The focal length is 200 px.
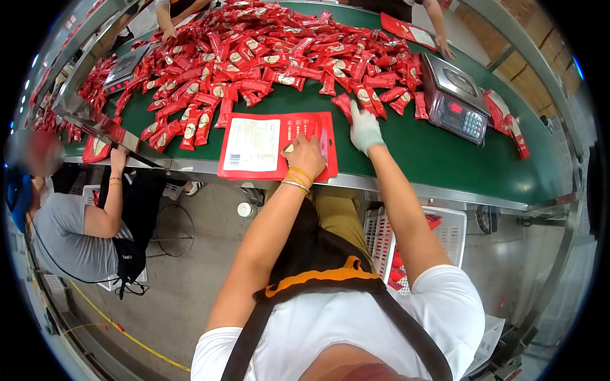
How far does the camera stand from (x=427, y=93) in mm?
547

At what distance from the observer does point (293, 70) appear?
0.525m

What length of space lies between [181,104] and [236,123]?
25.0cm

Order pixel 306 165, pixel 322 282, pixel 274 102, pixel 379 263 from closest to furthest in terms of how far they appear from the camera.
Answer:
pixel 322 282 < pixel 306 165 < pixel 274 102 < pixel 379 263

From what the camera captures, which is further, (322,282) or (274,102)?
(274,102)

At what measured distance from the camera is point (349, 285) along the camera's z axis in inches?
10.80

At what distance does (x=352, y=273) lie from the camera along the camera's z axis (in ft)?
1.024

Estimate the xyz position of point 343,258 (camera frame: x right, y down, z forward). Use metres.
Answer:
(0.102, 0.177, 0.479)

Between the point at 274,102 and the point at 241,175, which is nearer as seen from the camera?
the point at 241,175

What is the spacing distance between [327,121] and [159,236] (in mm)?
1336

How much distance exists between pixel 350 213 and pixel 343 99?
0.351m

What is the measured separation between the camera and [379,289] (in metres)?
0.249

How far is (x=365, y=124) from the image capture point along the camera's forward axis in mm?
468

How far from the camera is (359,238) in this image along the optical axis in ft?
1.863

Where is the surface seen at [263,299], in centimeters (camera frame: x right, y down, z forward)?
(-6.4, 17.3, 27.1)

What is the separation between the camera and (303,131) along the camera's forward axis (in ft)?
1.768

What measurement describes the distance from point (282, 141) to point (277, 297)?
0.403 metres

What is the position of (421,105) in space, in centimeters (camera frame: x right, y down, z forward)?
(41.5, -29.9, 55.0)

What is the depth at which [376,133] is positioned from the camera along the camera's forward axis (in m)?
0.467

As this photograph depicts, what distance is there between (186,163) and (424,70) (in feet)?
3.013

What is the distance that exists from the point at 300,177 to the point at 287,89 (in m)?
0.354

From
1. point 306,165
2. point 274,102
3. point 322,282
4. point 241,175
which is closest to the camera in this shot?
point 322,282

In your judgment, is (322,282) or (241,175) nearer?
(322,282)
